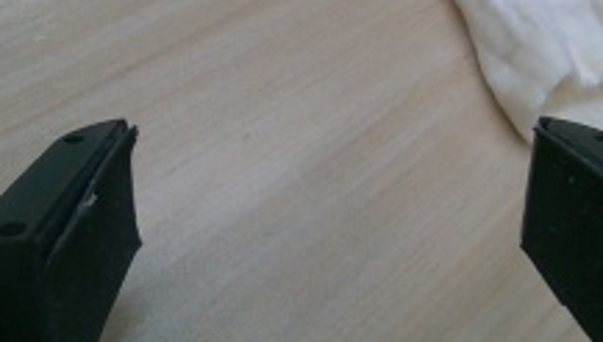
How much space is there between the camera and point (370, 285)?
0.439 ft

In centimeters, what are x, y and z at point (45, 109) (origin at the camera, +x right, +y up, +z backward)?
(-5.7, 1.4, -13.1)

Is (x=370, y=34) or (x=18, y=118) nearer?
(x=18, y=118)

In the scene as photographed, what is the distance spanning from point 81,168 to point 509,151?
4.75 inches

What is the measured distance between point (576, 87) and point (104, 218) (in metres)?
0.151

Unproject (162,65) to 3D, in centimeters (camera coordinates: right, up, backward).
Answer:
(-3.4, 2.6, -14.5)

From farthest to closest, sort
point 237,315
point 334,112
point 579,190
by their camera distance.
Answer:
point 334,112 > point 237,315 > point 579,190

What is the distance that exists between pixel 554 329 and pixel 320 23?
9.6 cm

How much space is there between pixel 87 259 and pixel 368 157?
87 millimetres

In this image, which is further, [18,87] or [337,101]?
[337,101]

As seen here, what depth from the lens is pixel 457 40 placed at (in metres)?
0.178

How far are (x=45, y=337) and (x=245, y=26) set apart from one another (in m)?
0.110

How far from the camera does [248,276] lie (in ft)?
0.417

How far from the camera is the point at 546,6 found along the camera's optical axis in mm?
188

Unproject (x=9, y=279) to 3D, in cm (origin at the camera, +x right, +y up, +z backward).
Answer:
(-3.1, -1.1, -6.3)

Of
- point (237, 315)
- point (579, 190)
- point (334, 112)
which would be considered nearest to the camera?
point (579, 190)

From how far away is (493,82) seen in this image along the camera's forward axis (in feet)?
0.568

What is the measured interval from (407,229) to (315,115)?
35 mm

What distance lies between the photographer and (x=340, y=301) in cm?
13.0

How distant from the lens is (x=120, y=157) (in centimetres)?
8.7

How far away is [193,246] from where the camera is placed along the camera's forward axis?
0.415 ft

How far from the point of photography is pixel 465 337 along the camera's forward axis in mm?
135

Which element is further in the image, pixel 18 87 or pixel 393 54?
pixel 393 54
